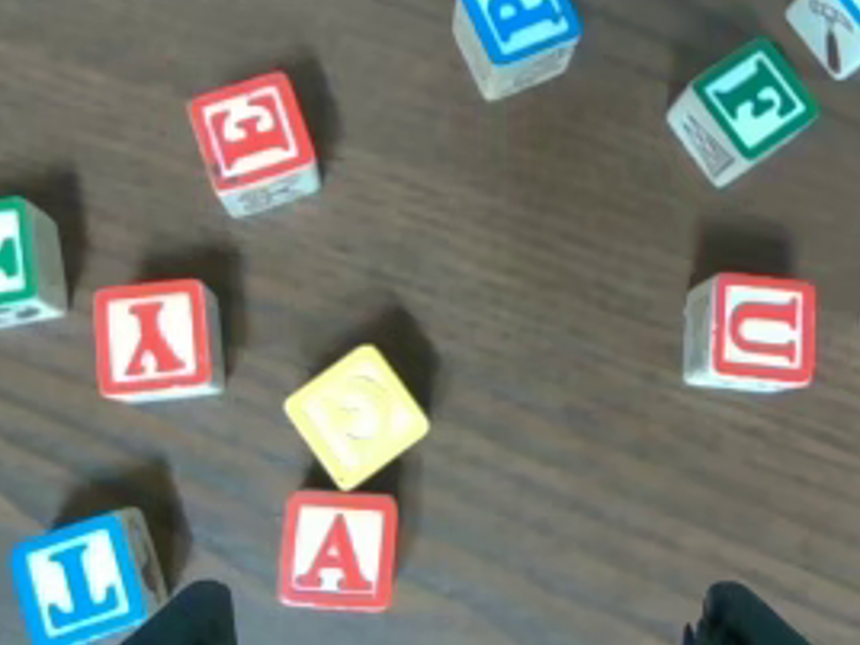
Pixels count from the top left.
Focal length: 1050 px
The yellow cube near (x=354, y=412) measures 1 inch across.
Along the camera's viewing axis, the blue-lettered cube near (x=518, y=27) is 12 inches out.
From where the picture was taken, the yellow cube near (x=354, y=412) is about 11 inches away.
